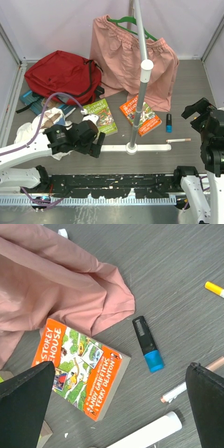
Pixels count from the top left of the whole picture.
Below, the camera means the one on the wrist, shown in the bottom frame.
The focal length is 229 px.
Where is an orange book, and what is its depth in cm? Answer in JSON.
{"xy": [81, 368], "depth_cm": 43.9}
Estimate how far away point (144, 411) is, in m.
0.400
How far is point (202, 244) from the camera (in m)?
0.414
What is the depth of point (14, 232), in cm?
25.1
